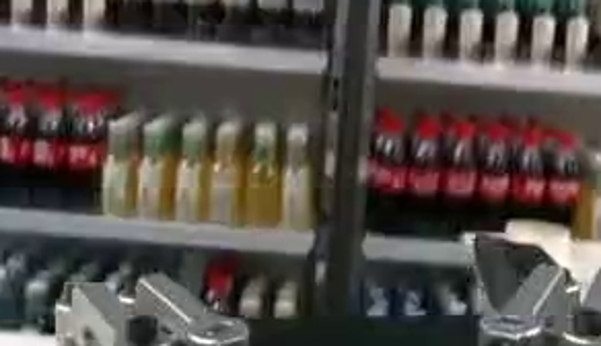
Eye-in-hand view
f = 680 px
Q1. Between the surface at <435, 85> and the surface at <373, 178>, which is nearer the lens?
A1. surface at <373, 178>

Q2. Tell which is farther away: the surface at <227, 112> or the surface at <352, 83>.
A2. surface at <227, 112>

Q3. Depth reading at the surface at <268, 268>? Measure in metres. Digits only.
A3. 1.60

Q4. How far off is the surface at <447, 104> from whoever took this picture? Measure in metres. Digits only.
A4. 1.61

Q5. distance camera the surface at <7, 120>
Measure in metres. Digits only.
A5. 1.40

